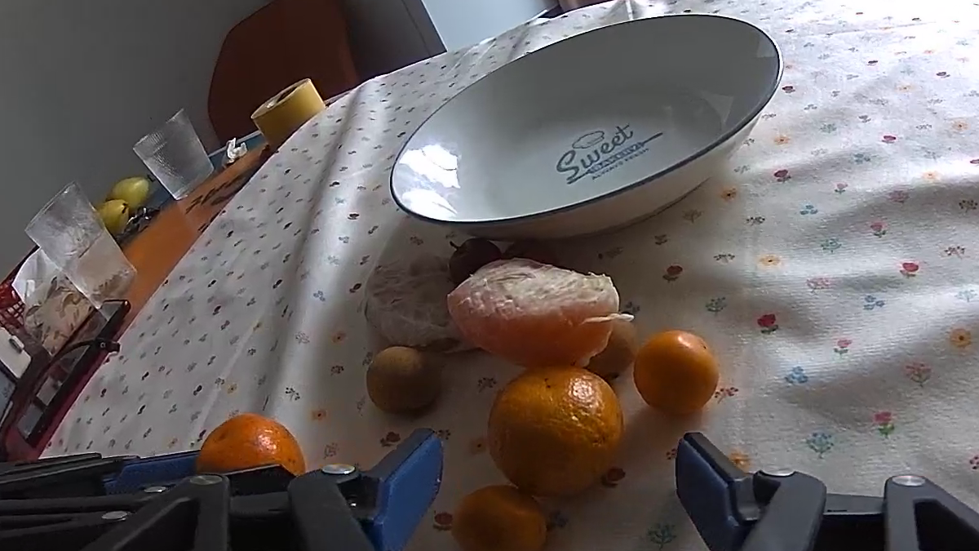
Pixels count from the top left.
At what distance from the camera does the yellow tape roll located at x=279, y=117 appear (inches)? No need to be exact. Depth: 23 inches.
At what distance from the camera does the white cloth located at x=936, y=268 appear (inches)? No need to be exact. Depth: 7 inches.
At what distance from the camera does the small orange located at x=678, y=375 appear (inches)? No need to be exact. Depth: 7 inches.
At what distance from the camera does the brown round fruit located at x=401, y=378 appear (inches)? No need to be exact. Depth: 9 inches.
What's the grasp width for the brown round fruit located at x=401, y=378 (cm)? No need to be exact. 3 centimeters wide.
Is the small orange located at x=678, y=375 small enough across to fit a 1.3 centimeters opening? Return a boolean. False
